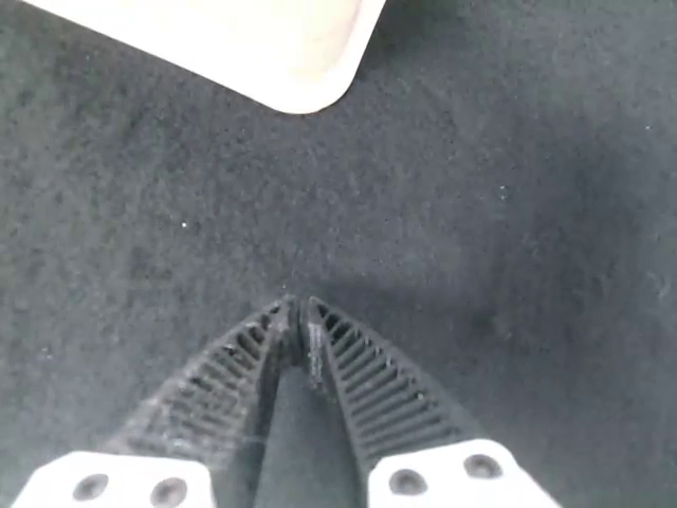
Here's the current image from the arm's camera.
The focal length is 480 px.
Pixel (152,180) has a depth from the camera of 14.1 cm.
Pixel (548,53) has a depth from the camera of 16.4 cm.
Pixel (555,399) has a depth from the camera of 14.8 cm.
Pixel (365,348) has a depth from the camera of 11.1 cm.
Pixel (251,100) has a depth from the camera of 14.6 cm.
